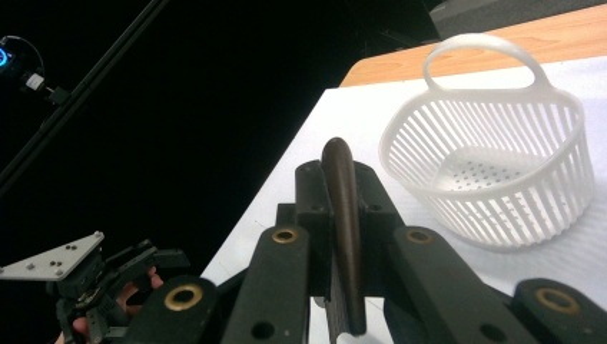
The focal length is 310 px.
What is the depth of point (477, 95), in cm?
23.9
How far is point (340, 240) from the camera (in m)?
0.080
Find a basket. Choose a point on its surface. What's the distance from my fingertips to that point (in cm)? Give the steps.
Where the fingertips would meet: pixel (327, 189), depth: about 11.2 cm
Basket: pixel (483, 148), depth: about 29.9 cm
Forward = object depth - fingertip depth = 29.9 - 11.2 = 18.7 cm
Right of the fingertips: about 16.5 cm
Down from the fingertips: about -2.9 cm
Total distance = sqrt(forward^2 + right^2 + down^2) = sqrt(18.7^2 + 16.5^2 + (-2.9)^2) = 25.1 cm
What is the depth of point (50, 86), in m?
0.889
